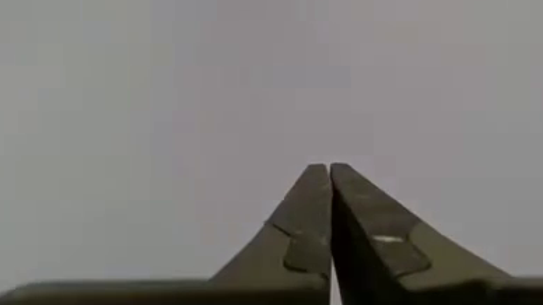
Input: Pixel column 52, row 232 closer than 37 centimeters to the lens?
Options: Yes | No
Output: Yes
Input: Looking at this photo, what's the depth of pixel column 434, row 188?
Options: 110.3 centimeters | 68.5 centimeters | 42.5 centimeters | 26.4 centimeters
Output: 26.4 centimeters
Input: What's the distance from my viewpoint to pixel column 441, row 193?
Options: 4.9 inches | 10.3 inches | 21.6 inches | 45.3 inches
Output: 10.3 inches
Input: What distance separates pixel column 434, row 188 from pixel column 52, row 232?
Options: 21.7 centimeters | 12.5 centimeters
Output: 21.7 centimeters
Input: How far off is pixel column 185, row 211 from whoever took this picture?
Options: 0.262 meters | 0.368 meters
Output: 0.262 meters
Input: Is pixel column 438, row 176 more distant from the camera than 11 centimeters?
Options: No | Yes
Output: Yes
